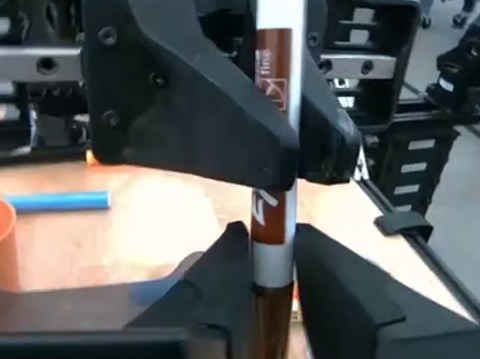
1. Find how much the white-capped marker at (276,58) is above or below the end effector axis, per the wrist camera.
Jog 5 centimeters up.
